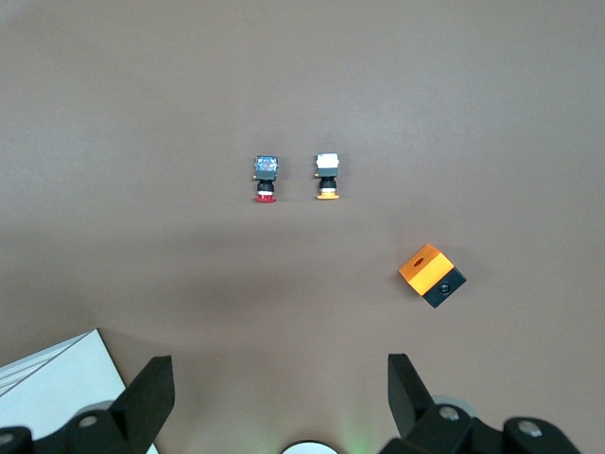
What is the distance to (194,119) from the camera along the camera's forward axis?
0.64 meters

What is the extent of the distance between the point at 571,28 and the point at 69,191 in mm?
903

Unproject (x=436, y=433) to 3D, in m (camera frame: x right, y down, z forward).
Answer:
(0.035, 0.055, 0.097)

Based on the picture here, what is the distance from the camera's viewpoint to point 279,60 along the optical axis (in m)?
0.61

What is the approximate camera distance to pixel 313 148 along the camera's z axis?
636 mm

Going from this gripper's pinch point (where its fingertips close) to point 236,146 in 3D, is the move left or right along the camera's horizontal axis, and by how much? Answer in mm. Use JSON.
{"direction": "left", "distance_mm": 108}

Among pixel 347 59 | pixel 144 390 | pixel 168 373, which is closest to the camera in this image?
pixel 144 390

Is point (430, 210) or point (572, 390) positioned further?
point (572, 390)

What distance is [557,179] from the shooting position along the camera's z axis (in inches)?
24.76

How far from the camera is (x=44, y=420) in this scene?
0.53 meters

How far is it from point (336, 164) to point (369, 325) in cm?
30.8

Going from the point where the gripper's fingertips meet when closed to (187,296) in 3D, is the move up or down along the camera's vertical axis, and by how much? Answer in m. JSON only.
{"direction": "down", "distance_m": 0.068}

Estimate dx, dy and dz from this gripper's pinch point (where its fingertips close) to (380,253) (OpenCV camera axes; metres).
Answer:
(0.148, -0.015, 0.499)

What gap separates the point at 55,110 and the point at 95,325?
0.41m

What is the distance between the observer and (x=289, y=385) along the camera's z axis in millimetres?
713

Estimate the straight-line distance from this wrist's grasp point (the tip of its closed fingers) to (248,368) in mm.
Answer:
594

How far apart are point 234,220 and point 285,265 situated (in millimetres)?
122

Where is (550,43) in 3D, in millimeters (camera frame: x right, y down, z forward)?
(403, -302, 593)

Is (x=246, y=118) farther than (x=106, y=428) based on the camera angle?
Yes

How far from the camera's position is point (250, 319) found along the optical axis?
692 millimetres

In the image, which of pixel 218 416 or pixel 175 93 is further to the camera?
pixel 218 416

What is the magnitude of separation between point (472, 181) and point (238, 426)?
0.65m

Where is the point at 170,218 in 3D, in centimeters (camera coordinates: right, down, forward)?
(-24.4, -1.9, 66.5)

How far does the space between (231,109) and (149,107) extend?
0.469ft

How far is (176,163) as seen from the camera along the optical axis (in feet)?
2.13

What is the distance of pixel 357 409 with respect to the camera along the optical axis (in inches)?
28.26

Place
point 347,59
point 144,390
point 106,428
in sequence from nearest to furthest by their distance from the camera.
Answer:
point 106,428
point 144,390
point 347,59
